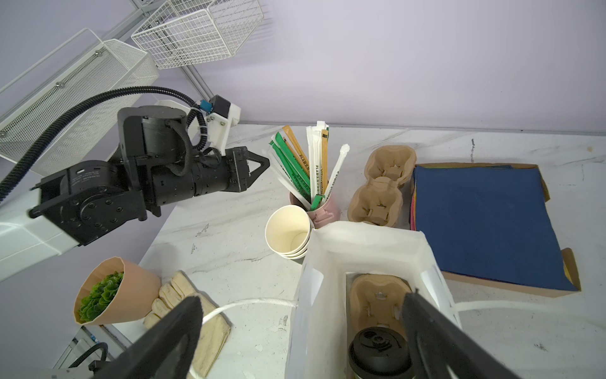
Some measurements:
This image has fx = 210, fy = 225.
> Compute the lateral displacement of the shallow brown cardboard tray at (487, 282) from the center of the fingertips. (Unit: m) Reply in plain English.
The lateral offset of the shallow brown cardboard tray at (487, 282) from the gripper fingertips is 0.30 metres right.
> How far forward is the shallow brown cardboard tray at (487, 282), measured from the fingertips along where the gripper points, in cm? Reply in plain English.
The shallow brown cardboard tray at (487, 282) lies ahead of the gripper tips, along the gripper axis, by 18 centimetres.
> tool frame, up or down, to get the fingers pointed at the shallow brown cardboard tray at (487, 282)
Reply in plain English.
In the tool frame, the vertical direction toward the shallow brown cardboard tray at (487, 282) is down.
